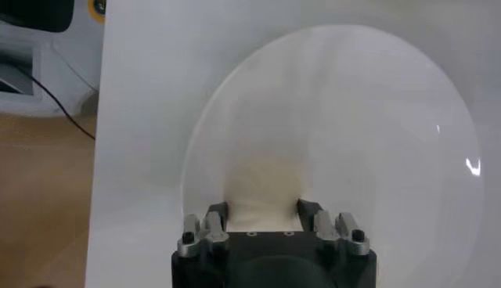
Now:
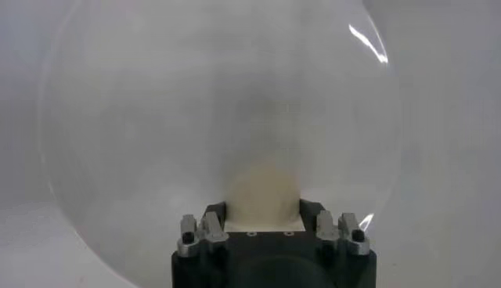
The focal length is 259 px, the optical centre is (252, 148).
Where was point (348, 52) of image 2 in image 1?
[441, 138]
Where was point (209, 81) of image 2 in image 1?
[317, 146]
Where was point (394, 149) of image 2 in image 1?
[469, 231]
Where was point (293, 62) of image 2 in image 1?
[389, 139]
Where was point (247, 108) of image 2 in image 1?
[344, 174]
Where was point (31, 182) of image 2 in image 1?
[157, 211]
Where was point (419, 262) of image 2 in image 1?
out of view
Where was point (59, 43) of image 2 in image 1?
[212, 104]
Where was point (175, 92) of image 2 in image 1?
[288, 153]
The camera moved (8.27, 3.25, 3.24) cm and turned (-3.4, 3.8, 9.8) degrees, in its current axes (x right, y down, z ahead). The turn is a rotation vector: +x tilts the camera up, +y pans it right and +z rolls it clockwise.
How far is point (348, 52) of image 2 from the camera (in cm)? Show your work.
In image 1: (441, 138)
Lens distortion: small
With the camera's turn undone = (441, 138) rotated by (3.4, -3.8, -9.8) degrees = (412, 94)
Disparity in x = 412 - 348 = 64 px
Pixels from centre = 412 - 252 = 160 px
Depth = (focal length * move right - pixels from centre * move ahead) / disparity = (259 * 8.27 - 160 * 3.24) / 64 = (2141.93 - 518.4) / 64 = 1623.53 / 64 = 25.4 cm
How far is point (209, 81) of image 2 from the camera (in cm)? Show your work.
In image 1: (317, 146)
Lens distortion: small
With the camera's turn undone = (317, 146) rotated by (3.4, -3.8, -9.8) degrees = (297, 121)
Disparity in x = 297 - 209 = 88 px
Pixels from centre = 297 - 252 = 45 px
Depth = (focal length * move right - pixels from centre * move ahead) / disparity = (259 * 8.27 - 45 * 3.24) / 88 = (2141.93 - 145.8) / 88 = 1996.13 / 88 = 22.7 cm
